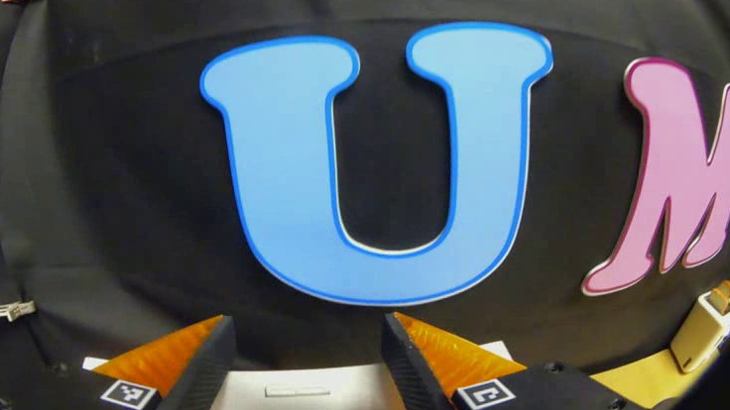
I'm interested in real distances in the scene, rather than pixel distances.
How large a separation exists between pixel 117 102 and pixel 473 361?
1.550 feet

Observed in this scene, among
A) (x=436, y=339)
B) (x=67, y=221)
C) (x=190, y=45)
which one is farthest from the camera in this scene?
(x=67, y=221)

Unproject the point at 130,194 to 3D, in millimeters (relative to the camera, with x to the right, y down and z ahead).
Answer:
(-326, -9, 357)

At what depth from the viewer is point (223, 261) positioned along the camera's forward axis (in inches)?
14.47

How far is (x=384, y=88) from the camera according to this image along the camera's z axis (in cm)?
26.0

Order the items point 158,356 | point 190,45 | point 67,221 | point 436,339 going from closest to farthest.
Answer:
point 158,356 < point 436,339 < point 190,45 < point 67,221

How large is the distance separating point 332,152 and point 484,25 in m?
0.194

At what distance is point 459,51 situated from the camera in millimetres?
234

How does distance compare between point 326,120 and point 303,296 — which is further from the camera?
point 303,296

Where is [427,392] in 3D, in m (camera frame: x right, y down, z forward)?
(0.024, 0.070, 0.086)

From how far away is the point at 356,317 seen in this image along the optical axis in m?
0.369

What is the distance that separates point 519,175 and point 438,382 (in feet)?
0.769

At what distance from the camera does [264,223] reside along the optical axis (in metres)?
0.328

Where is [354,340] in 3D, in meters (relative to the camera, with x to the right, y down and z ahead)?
(-0.007, 0.205, 0.388)

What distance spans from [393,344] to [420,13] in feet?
0.918

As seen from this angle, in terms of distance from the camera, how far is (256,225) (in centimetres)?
33.0

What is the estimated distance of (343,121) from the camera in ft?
0.909

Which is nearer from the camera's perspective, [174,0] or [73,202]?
[174,0]

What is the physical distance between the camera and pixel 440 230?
302 millimetres

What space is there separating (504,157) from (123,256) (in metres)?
0.556

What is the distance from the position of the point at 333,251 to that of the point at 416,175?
121 mm

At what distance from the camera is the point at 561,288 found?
312mm

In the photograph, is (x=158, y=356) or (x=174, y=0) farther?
(x=174, y=0)
